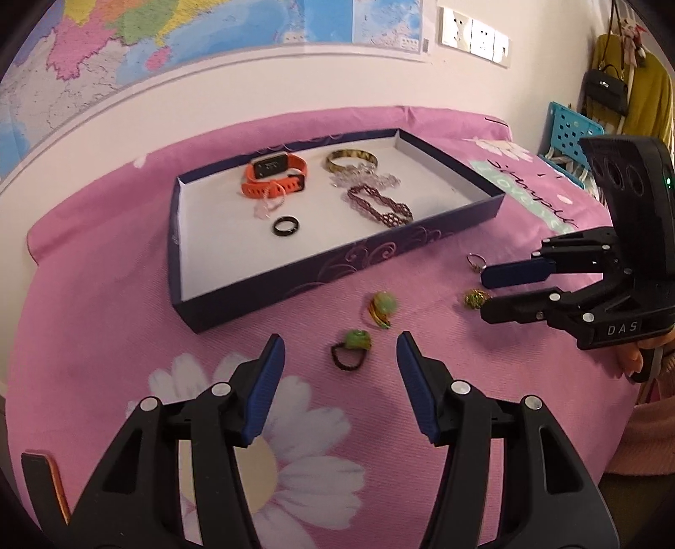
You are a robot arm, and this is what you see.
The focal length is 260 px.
viewer distance to the pale green stone seen at [382, 308] (cm): 15.4
the point at [163, 263]-the point at [197, 378] closer to camera: point at [197, 378]
camera range to the pink flowered cloth seen at [127, 321] (cm): 14.4
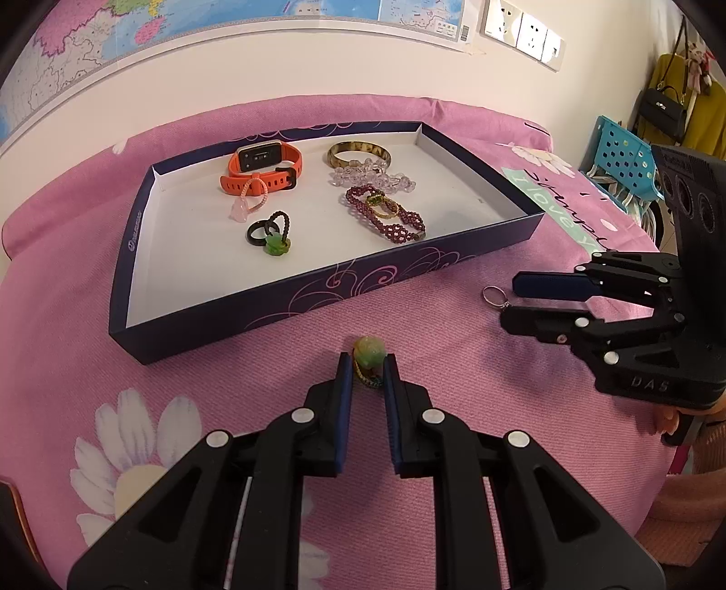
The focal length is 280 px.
viewer distance to the orange watch seen at [263, 165] (cm): 22.7
camera range to the navy tray seen at [317, 295] (cm): 13.4
